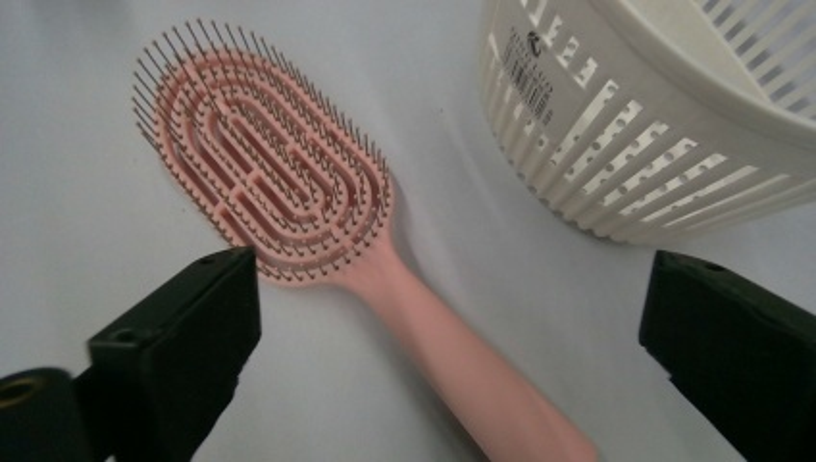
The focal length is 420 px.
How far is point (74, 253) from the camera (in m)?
0.177
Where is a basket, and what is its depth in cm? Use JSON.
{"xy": [649, 93], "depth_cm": 10.2}
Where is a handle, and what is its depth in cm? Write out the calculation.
Pixel: (516, 426)
Edges: (441, 395), (488, 347)
Size in pixels = sqrt((488 - 441)^2 + (395 - 347)^2) = 67 px
True size ≈ 2.4 cm
Depth = focal length * true size / size in pixels = 420 * 2.4 / 67 = 15.0 cm
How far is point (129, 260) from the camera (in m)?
0.176
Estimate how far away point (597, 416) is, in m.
0.163
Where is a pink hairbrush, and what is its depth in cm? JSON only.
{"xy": [270, 158], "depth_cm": 18.0}
